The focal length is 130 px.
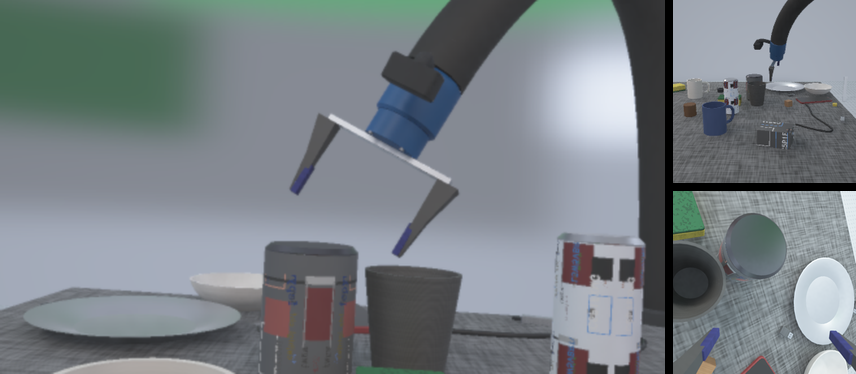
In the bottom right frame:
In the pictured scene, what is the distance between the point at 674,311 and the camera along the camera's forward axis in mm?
137

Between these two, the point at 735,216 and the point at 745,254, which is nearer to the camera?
the point at 745,254

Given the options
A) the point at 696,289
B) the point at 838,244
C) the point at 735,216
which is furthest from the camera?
the point at 838,244

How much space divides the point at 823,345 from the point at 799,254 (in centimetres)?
24.2

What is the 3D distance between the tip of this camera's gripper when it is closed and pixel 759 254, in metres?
0.08

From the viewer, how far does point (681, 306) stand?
6.19 inches

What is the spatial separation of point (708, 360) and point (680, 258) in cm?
15.9

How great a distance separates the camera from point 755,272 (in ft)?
0.45

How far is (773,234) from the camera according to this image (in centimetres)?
14.8

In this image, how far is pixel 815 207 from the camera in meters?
0.33

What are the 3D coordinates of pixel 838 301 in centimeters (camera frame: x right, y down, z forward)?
(20.6, 5.4, 35.6)

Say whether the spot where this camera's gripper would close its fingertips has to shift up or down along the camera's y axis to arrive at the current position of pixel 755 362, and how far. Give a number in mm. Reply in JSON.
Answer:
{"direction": "down", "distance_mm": 101}

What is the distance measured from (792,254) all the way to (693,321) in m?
0.24

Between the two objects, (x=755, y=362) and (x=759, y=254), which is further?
(x=755, y=362)

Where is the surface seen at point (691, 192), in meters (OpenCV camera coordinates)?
(-0.103, -0.127, 0.182)

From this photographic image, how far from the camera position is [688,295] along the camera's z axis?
0.663ft

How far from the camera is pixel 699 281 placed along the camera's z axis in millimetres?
209

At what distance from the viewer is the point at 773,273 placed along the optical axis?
0.15 m

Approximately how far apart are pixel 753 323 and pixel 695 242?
0.585 ft

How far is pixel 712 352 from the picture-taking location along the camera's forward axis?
21.9 cm

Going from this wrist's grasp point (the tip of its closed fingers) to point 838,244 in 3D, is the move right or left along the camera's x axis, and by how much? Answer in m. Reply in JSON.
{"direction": "right", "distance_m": 0.201}

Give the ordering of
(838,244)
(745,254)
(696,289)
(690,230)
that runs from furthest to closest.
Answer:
(838,244) → (696,289) → (690,230) → (745,254)

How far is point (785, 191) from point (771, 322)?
292mm

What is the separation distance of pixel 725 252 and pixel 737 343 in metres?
0.18

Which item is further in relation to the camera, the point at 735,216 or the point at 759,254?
the point at 735,216

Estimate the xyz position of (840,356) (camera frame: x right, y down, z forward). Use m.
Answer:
(0.184, 0.180, 0.313)

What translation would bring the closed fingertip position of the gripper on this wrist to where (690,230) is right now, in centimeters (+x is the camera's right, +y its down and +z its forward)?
(-11.3, -12.4, 5.2)
